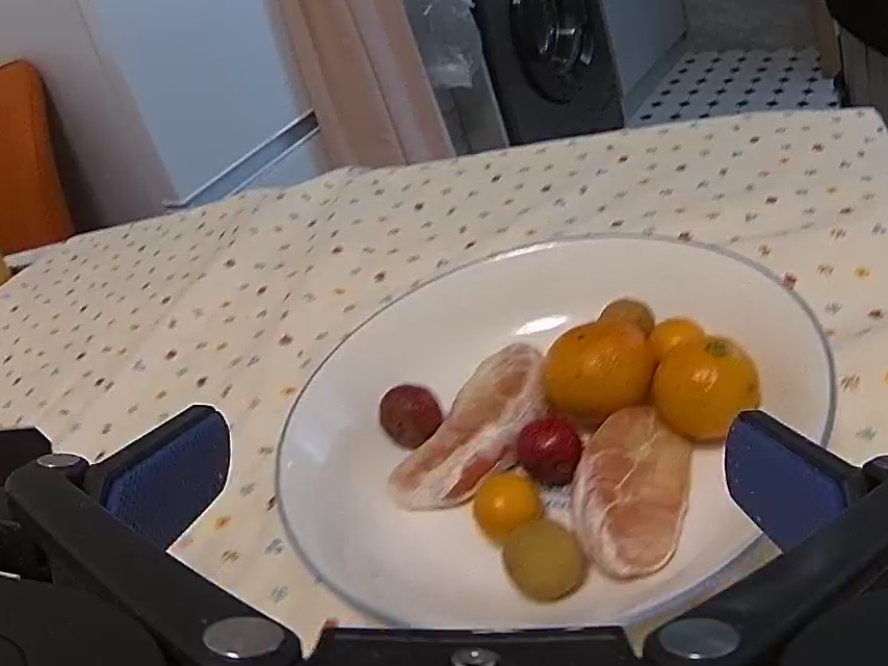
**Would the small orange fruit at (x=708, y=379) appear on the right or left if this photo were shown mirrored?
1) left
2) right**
1) left

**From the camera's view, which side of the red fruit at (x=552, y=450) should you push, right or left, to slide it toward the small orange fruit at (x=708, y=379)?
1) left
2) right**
1) left

